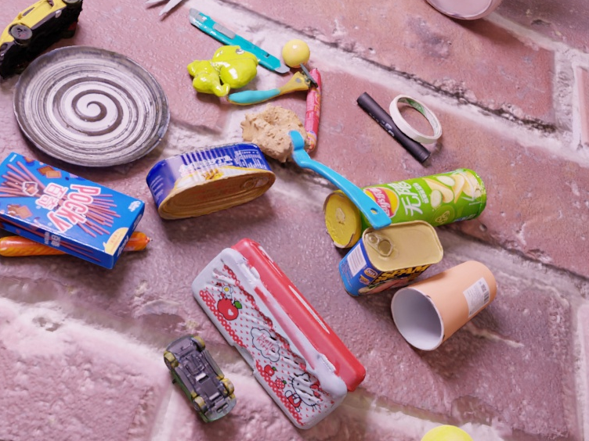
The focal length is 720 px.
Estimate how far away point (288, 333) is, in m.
0.724
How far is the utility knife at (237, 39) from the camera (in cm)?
101.0
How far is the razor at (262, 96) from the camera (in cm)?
97.2
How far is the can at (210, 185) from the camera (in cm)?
83.7
